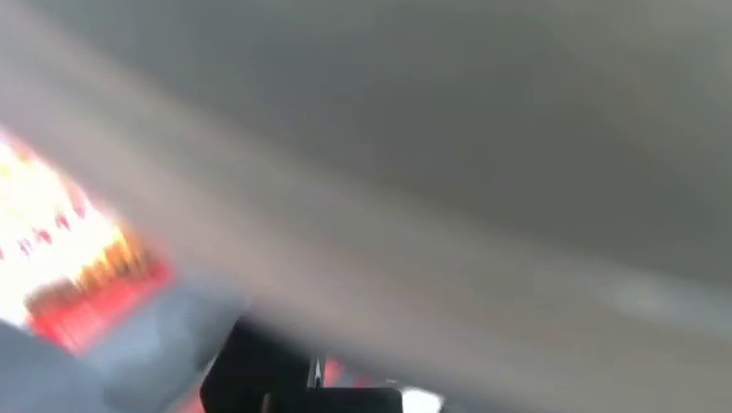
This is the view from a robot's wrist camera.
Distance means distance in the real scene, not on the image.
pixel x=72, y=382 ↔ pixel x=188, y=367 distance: 5.9 centimetres
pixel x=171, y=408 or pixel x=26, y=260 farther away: Pixel x=171, y=408
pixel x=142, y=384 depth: 22.8 centimetres
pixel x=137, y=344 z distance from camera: 23.8 centimetres
